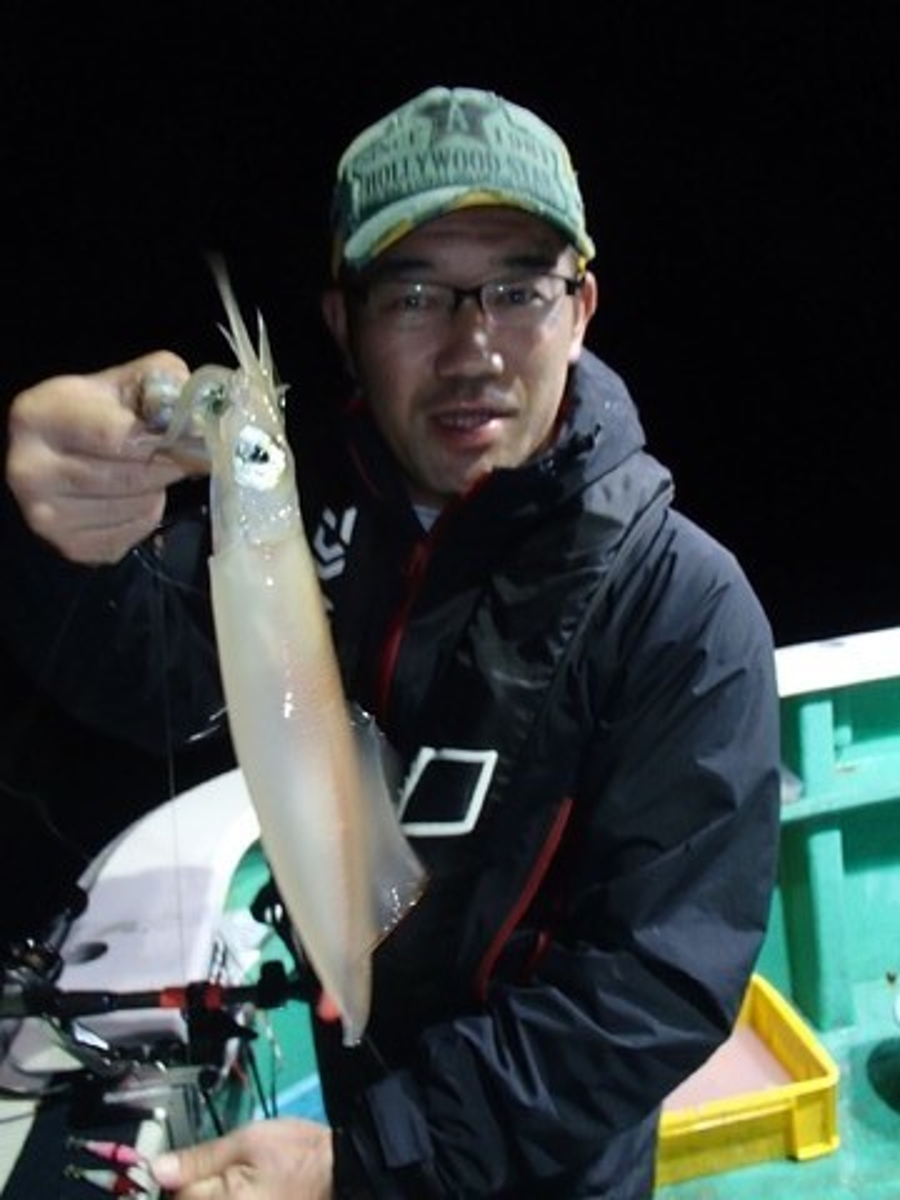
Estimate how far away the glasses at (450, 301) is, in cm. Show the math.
Opposite edges: (360, 305), (575, 295)
Real size ≈ 14.5 cm
Size in pixels = sqrt((575 - 360)^2 + (305 - 295)^2) = 215 px
Focal length ≈ 970 px
Distance = focal length * real size / size in pixels = 970 * 14.5 / 215 = 65.4 cm
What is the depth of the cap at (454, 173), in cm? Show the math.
Opposite edges: (332, 196), (582, 198)
Real size ≈ 16.7 cm
Size in pixels = sqrt((582 - 332)^2 + (198 - 196)^2) = 250 px
Distance = focal length * real size / size in pixels = 970 * 16.7 / 250 = 64.8 cm
